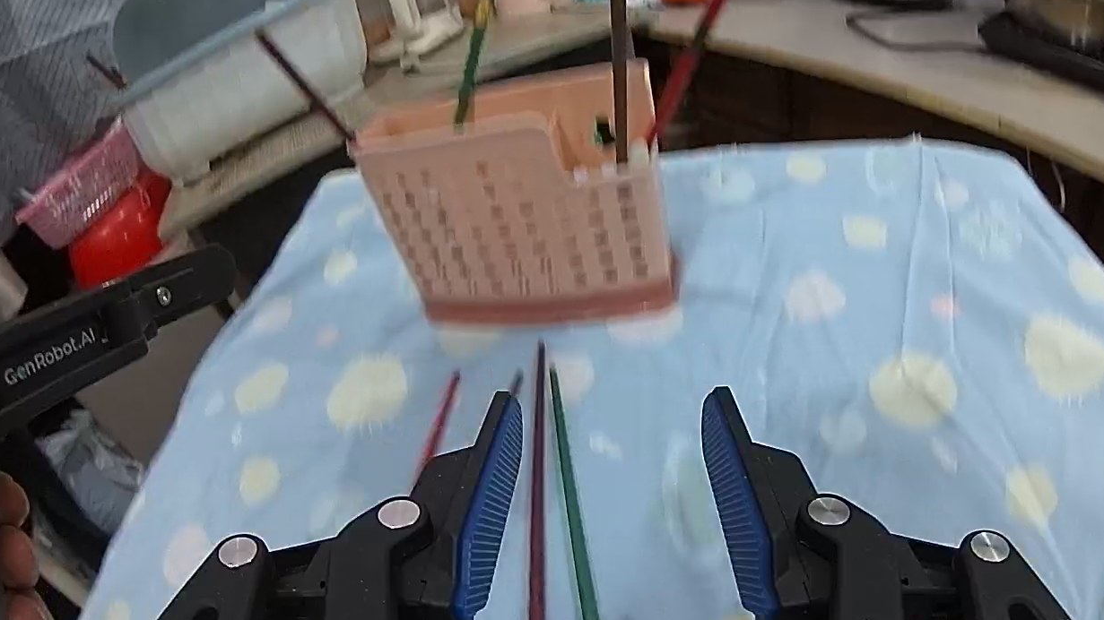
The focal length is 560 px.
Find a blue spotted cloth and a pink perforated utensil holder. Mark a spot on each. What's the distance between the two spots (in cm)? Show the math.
Blue spotted cloth: at (899, 313), depth ≈ 31.2 cm
Pink perforated utensil holder: at (516, 220), depth ≈ 32.6 cm
Gap across the image ≈ 24.1 cm
Depth gap = 32.6 − 31.2 = 1.4 cm
Total distance = √(gap across the image² + depth gap²) = √(24.1² + 1.4²) = 24.1 cm
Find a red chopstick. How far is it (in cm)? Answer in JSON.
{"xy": [541, 365], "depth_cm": 34.2}
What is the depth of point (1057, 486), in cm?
19.4
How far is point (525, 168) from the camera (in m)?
0.301
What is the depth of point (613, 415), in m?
0.303
